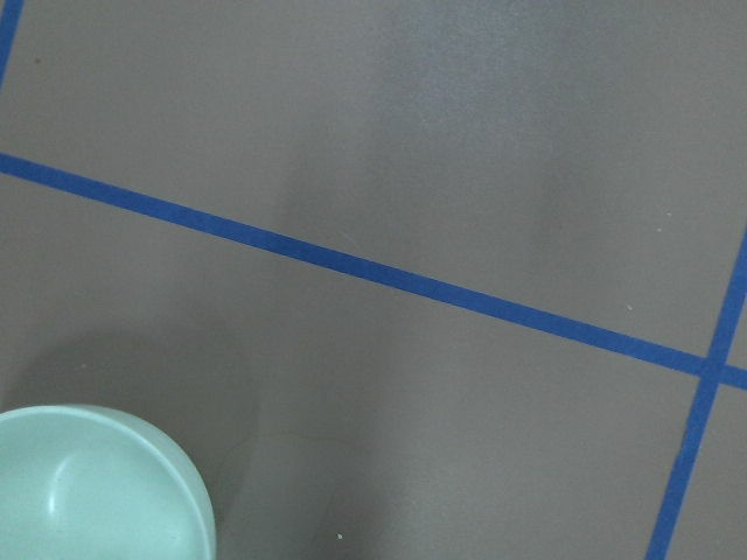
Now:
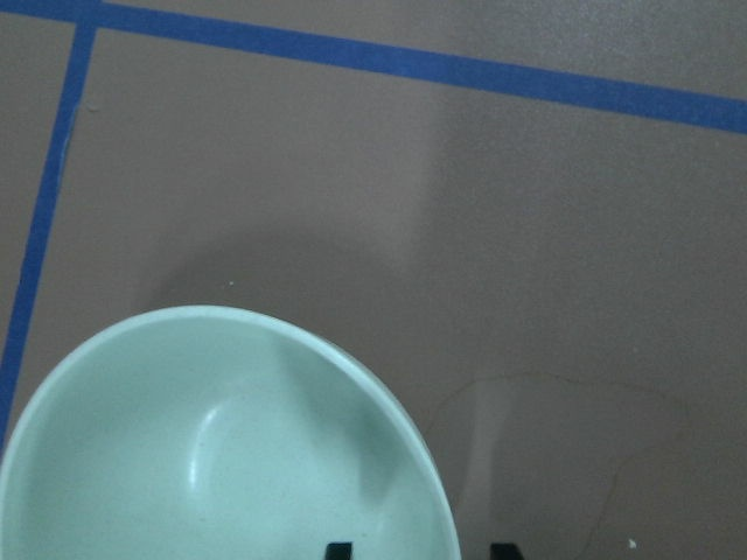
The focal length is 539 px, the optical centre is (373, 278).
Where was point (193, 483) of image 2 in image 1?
[52, 507]
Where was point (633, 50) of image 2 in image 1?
[354, 233]
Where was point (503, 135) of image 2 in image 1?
[274, 279]
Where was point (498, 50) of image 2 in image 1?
[273, 223]
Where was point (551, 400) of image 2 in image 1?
[297, 449]
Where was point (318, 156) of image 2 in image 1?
[149, 281]
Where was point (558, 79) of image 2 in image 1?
[309, 246]
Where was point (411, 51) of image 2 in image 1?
[216, 216]
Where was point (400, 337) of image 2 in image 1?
[203, 407]
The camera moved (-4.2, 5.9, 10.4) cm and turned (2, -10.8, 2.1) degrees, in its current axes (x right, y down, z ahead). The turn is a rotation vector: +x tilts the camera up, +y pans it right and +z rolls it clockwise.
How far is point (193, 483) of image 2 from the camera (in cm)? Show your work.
Match in image 1: (52, 507)
Lens distortion: small
Without the rotation = (52, 507) rotated by (-2, 10.8, -2.1) degrees = (181, 518)
Disparity in y = 518 - 483 = 35 px
Pixels from centre = 518 - 278 = 240 px
Depth = (focal length × move down - pixels from centre × move ahead) / disparity = (539 × 5.9 - 240 × 10.4) / 35 = (3180.1 - 2496) / 35 = 684.1 / 35 = 19.5 cm
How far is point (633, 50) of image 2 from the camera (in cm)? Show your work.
Match in image 1: (354, 233)
Lens distortion: small
Without the rotation = (354, 233) rotated by (-2, 10.8, -2.1) degrees = (455, 250)
Disparity in y = 250 - 50 = 200 px
Pixels from centre = 250 - 278 = -28 px
Depth = (focal length × move down - pixels from centre × move ahead) / disparity = (539 × 5.9 - (-28) × 10.4) / 200 = (3180.1 - (-291.2)) / 200 = 3471.3 / 200 = 17.4 cm
